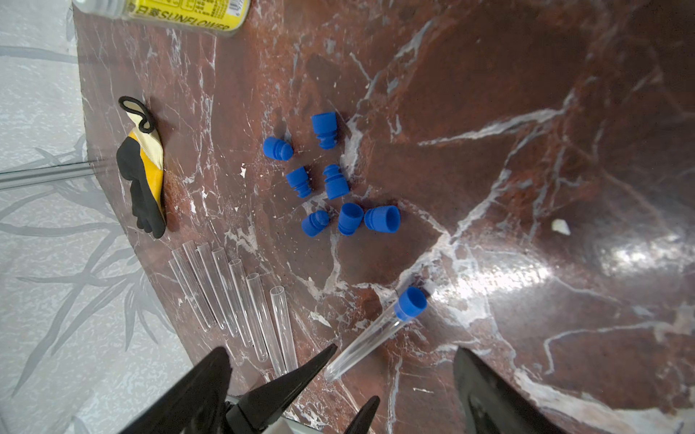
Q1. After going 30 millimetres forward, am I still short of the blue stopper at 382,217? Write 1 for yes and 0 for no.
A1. 1

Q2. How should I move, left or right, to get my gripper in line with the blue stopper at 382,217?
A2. Right.

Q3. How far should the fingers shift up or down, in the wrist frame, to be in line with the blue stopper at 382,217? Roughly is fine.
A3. Up: 23 millimetres.

